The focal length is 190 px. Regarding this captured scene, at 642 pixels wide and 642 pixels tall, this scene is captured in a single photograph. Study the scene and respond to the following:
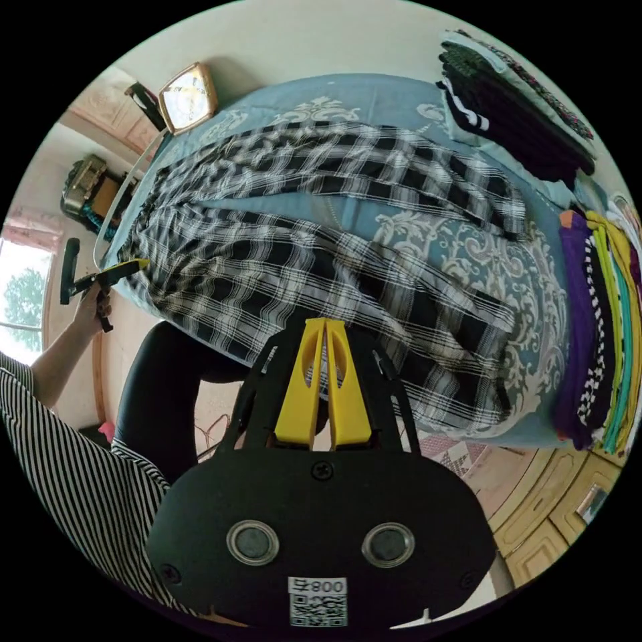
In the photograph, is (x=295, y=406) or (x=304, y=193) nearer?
(x=295, y=406)

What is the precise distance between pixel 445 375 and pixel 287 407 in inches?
7.47

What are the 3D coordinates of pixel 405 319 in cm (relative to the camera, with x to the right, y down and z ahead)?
(9.4, -0.7, 20.3)

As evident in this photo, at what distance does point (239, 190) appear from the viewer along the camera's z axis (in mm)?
287

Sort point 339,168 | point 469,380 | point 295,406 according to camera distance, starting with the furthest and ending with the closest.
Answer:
point 339,168, point 469,380, point 295,406

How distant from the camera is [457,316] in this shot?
0.620 feet

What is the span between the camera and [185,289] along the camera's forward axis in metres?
0.284

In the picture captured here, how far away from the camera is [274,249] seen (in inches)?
9.62

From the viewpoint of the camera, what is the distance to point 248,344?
0.237 metres

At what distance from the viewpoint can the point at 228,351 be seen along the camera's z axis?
0.800ft

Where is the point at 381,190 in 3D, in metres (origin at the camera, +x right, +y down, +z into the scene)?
(0.083, -0.193, 0.220)

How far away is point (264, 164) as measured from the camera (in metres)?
0.280

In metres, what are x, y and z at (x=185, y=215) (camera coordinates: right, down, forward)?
(-0.319, -0.255, 0.321)

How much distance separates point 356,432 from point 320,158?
1.251ft

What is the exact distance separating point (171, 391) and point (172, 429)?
0.221 ft

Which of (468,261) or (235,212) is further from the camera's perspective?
(235,212)

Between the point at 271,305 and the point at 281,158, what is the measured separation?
0.975ft

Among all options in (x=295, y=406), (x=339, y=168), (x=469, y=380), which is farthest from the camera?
(x=339, y=168)

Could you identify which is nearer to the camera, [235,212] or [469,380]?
[469,380]

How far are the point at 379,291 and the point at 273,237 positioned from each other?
0.545 ft

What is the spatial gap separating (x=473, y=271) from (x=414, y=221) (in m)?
0.102

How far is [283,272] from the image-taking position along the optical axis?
23.7 cm

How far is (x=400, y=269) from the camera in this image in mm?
208
